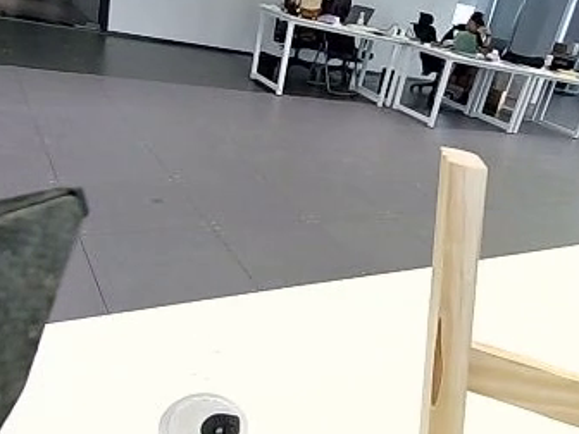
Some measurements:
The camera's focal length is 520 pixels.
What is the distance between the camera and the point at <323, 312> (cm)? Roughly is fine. around 52 cm
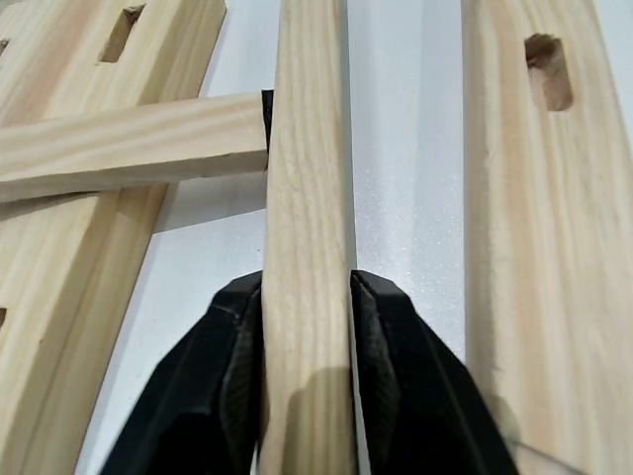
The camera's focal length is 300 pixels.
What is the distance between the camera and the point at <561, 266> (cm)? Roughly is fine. around 8 cm
